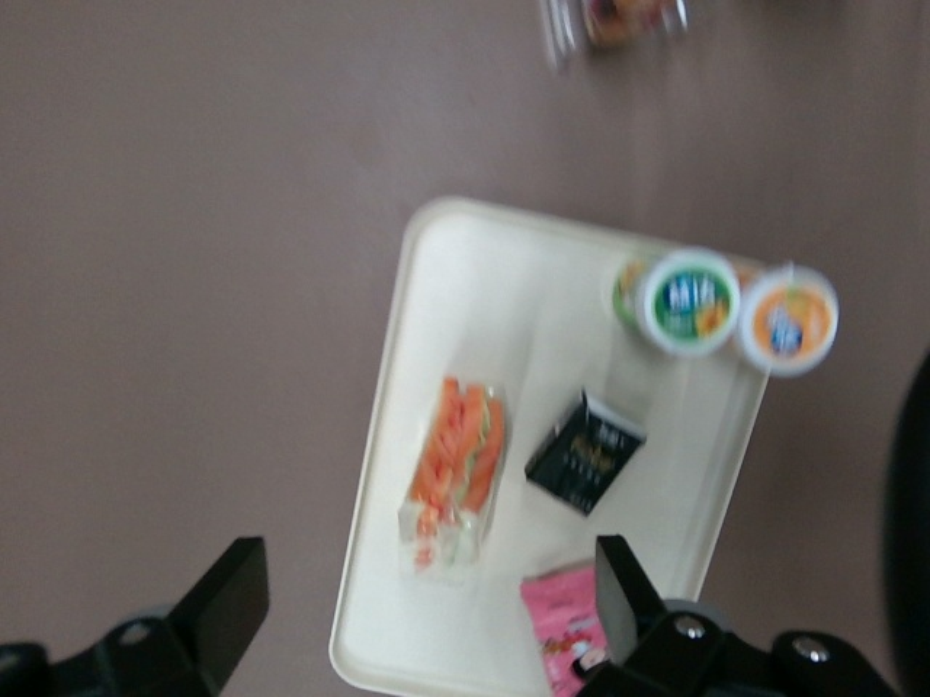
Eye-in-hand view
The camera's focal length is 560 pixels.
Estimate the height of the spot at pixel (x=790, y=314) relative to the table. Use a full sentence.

The spot at pixel (x=790, y=314) is 8.5 centimetres above the table.

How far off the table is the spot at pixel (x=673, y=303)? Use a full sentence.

Measured up from the table, the spot at pixel (x=673, y=303) is at 8.4 centimetres.

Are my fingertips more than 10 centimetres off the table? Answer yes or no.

Yes.

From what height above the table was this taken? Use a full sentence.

The camera is 38.9 centimetres above the table.

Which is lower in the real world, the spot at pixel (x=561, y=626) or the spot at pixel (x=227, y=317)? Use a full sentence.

Of the spot at pixel (x=561, y=626) and the spot at pixel (x=227, y=317), the spot at pixel (x=227, y=317) is lower.

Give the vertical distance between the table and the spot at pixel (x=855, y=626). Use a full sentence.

The spot at pixel (x=855, y=626) is 0.0 centimetres above the table.

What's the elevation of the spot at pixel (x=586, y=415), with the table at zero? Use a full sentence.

Measured up from the table, the spot at pixel (x=586, y=415) is at 2.8 centimetres.

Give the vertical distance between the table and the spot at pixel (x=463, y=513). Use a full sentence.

The spot at pixel (x=463, y=513) is 7.7 centimetres above the table.

